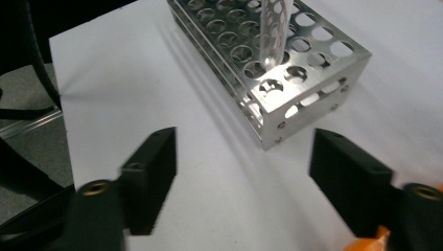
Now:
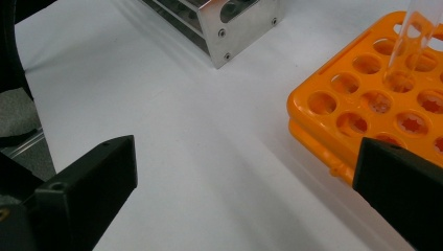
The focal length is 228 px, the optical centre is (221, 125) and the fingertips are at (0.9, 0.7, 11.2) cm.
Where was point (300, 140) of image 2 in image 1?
out of view
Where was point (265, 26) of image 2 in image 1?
[324, 112]
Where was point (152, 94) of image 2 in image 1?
[190, 163]
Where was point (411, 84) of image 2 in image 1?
out of view
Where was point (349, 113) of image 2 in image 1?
out of view
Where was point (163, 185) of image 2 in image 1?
out of view
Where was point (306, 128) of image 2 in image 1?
out of view
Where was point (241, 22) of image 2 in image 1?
[303, 114]
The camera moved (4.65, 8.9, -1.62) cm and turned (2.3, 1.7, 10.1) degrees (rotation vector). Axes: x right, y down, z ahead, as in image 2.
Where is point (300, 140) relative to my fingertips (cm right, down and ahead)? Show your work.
Match in image 1: out of view, so can't triangulate
Depth by eye ≈ 17.4 cm
Right of the camera = (x - centre x) · depth / focal length = (300 - 221) · 17.4 / 228 = 6.0 cm
Down from the camera = (y - centre y) · depth / focal length = (140 - 125) · 17.4 / 228 = 1.1 cm
From the fingertips = (right, down, depth) - fingertips = (6.0, 1.1, 17.4) - (0.9, 0.7, 11.2) = (5.1, 0.4, 6.2) cm
If I closed now, would that point be between the fingertips? no
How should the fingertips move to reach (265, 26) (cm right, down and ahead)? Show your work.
Match in image 1: (324, 112)
Lens distortion: small
Corrected for the turn = (324, 112) rotated by (-2.3, -1.7, -10.1) degrees = (313, 104)
Shift in y = 104 - 26 = 78 px
Pixels from centre = 104 - 125 = -21 px
Depth = (focal length · move down - pixels from centre · move ahead) / shift = (228 · 8.9 - (-21) · (-1.62)) / 78 = (2029.2 - 34.02) / 78 = 1995.18 / 78 = 25.6 cm
Right of the camera = (x - centre x) · depth / focal length = (265 - 221) · 25.6 / 228 = 4.9 cm
Down from the camera = (y - centre y) · depth / focal length = (26 - 125) · 25.6 / 228 = -11.1 cm
From the fingertips = (right, down, depth) - fingertips = (4.9, -11.1, 25.6) - (0.9, 0.7, 11.2) = (4.0, -11.8, 14.4) cm
If I closed now, would that point be between the fingertips? no
